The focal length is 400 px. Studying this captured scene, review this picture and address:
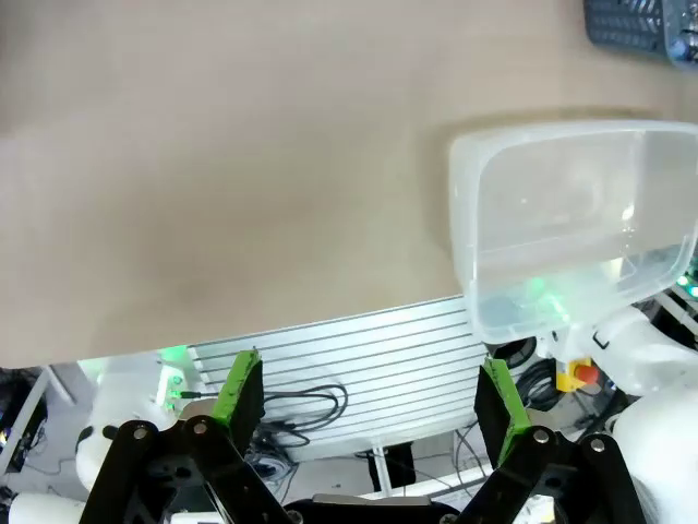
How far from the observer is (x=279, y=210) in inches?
15.03

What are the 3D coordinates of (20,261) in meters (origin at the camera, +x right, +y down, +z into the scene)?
(-0.396, -0.008, 0.359)

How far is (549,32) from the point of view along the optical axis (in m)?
0.316

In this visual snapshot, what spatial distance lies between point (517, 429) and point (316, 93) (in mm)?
316

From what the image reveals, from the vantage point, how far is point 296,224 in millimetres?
391

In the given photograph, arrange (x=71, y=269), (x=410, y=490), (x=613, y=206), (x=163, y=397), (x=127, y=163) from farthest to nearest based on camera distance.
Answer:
1. (x=410, y=490)
2. (x=163, y=397)
3. (x=613, y=206)
4. (x=71, y=269)
5. (x=127, y=163)

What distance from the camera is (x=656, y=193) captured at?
0.431 m

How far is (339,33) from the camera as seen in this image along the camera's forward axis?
0.995ft

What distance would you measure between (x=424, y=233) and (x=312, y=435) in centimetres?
54.5

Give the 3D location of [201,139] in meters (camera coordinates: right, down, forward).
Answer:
(-0.136, -0.118, 0.334)

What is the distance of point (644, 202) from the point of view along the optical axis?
1.430 feet

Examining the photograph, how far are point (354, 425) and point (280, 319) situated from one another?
1.413ft

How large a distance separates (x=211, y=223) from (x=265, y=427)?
1.670 ft

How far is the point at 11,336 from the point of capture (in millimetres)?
409

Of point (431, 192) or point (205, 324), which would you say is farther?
point (205, 324)

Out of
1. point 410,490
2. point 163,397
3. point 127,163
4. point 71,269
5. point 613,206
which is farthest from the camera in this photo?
point 410,490

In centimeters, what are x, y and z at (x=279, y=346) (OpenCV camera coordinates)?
(-11.6, 13.2, 64.7)

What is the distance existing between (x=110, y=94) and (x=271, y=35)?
0.159 metres

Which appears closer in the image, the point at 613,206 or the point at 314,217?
the point at 314,217

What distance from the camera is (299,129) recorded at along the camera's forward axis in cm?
34.4

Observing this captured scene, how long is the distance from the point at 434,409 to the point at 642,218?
55.3cm

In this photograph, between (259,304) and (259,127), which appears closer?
(259,127)

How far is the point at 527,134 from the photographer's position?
0.278 meters
